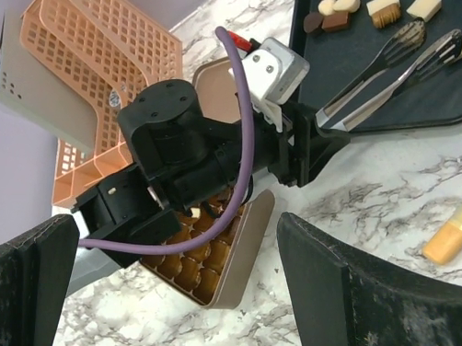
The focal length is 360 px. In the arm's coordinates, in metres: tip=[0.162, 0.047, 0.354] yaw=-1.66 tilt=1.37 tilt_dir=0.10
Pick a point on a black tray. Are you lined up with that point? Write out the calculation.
Black tray: pixel (445, 99)
Where the gripper would land if lowered straight down: (407, 289)
Gap right in the picture ~ 0.088 m
Gap up in the picture ~ 0.197 m
Picture right, in the arm's axes = (cos(yaw), sin(yaw)) = (cos(-1.66), sin(-1.66)) = (-0.089, -0.996)
Picture up, in the arm's axes = (-sin(yaw), cos(yaw)) = (0.996, -0.089)
Move = gap right * picture right + gap up * picture up = 0.088 * (-0.089, -0.996) + 0.197 * (0.996, -0.089) = (0.188, -0.105) m
Target = tip + move = (0.162, 0.047) + (0.188, -0.105) = (0.350, -0.058) m
Distance to move = sqrt(0.188**2 + (-0.105)**2) = 0.215 m
Lined up (within 0.02 m)? 0.215 >= 0.02, so no
